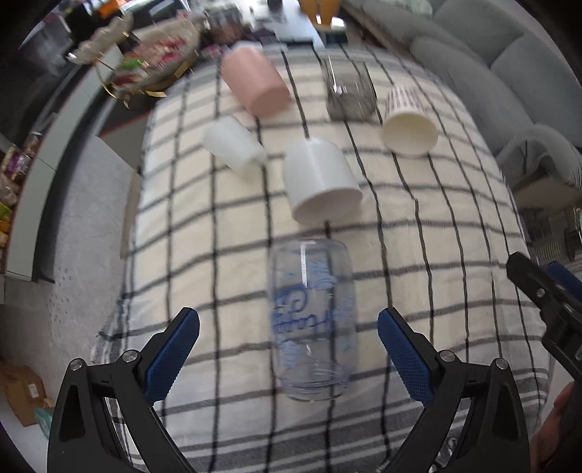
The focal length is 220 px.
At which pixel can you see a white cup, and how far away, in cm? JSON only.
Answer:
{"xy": [320, 182], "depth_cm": 17.1}

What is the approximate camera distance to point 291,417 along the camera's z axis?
0.582ft

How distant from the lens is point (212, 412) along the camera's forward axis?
0.168 metres

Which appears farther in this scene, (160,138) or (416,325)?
(160,138)

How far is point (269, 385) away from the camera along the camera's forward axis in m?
0.190

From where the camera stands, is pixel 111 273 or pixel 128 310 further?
pixel 111 273

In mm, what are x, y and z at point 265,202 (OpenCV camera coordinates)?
(-25, -48, 236)

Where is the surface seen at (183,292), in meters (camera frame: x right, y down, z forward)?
(-0.112, 0.048, 0.216)

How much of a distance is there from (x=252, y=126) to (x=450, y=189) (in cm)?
27.9

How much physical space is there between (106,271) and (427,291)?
108.7 centimetres

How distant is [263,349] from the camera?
0.200 metres

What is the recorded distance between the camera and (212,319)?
0.209 meters

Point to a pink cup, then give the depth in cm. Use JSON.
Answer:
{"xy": [255, 82], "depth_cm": 21.7}

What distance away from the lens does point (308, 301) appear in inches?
5.93

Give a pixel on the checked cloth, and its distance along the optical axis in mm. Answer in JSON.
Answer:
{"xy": [437, 255], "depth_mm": 216}

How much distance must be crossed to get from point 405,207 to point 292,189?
0.453 ft

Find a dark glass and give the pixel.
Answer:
(349, 91)

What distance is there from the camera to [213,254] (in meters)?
0.225

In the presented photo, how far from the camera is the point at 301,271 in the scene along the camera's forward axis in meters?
0.156

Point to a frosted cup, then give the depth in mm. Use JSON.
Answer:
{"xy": [233, 147], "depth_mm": 212}

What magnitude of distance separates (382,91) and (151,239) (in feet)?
1.328

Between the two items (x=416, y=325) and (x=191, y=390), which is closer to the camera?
(x=191, y=390)

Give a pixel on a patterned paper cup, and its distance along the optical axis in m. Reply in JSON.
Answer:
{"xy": [409, 127], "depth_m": 0.206}
